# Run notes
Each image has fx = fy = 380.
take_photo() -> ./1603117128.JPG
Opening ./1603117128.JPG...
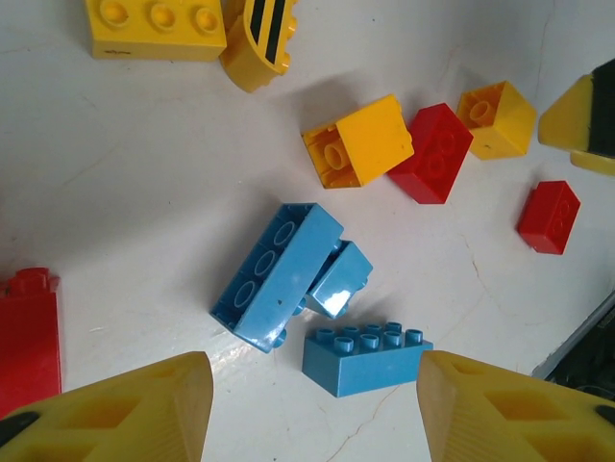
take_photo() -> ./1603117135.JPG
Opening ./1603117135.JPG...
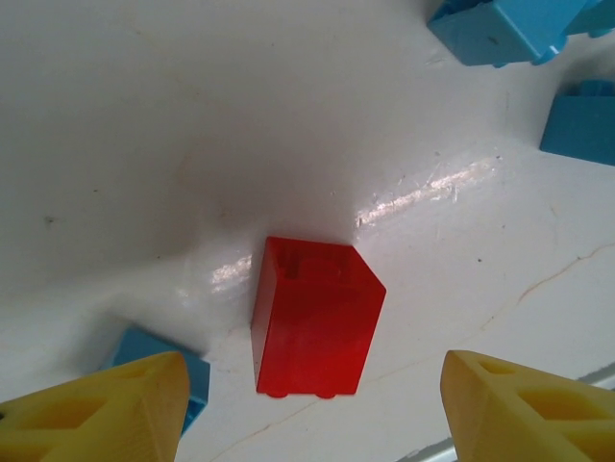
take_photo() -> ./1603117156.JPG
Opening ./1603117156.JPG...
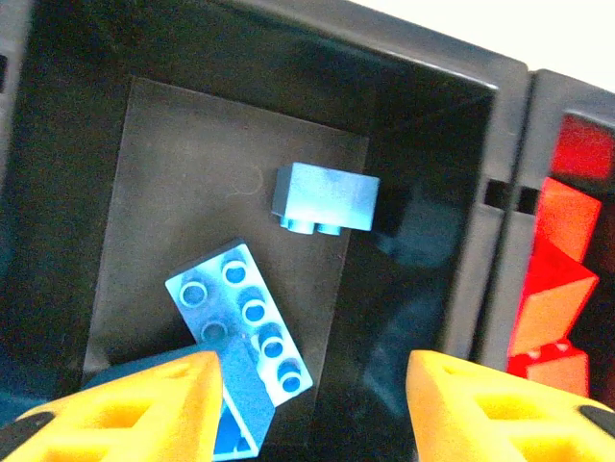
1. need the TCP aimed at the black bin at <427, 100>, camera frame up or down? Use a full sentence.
Shift up, then it points at the black bin at <427, 100>.
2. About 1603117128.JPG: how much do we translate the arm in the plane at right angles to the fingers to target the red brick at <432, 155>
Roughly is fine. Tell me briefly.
That's 7 cm right and 2 cm up.
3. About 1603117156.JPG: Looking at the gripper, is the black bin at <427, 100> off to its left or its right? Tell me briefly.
For the black bin at <427, 100>, it's right.
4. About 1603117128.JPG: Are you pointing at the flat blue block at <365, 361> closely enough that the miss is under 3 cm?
Nope
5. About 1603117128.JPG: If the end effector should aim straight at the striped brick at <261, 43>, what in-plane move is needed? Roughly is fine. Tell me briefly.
Adjust 2 cm left and 7 cm up.
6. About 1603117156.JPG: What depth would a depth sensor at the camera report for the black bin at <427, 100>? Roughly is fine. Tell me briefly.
Roughly 11 cm from the viewpoint.
